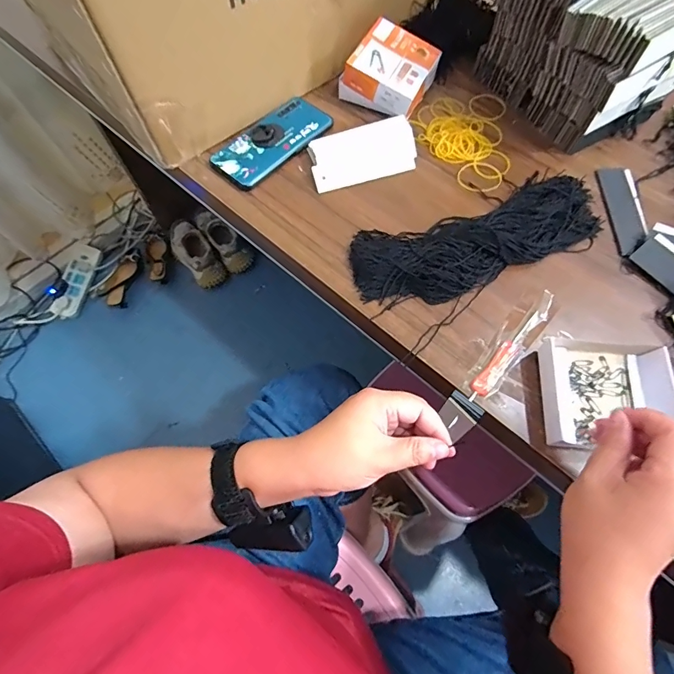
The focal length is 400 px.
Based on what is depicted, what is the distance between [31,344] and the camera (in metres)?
1.22

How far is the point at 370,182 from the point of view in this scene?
0.49m

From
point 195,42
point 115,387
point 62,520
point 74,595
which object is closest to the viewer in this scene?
point 74,595

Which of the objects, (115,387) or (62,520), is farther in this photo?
(115,387)

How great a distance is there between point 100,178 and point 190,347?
57.9cm

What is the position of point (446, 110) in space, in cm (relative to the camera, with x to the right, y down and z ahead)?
(14.7, -30.5, 53.5)

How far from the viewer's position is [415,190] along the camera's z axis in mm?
490

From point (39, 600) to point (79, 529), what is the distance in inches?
4.80

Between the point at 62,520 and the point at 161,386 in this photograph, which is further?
the point at 161,386

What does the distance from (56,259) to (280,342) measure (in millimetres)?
776

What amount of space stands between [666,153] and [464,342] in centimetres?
37.9

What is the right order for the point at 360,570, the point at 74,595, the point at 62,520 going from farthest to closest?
the point at 360,570 > the point at 62,520 > the point at 74,595

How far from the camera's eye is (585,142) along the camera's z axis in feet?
1.63

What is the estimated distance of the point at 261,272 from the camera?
130.4cm

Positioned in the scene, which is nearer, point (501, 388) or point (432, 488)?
point (501, 388)

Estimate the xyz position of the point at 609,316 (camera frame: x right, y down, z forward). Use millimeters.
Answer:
(283, -21, 413)

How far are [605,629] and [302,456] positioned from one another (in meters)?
0.22

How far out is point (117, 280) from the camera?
4.171 feet

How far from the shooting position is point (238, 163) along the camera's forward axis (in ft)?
1.62

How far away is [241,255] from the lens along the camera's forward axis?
128.3 centimetres

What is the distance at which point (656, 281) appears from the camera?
0.42 m

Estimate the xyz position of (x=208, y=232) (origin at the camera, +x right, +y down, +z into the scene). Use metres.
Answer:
(-0.413, -0.334, 1.276)

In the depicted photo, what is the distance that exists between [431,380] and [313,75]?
44.3 cm
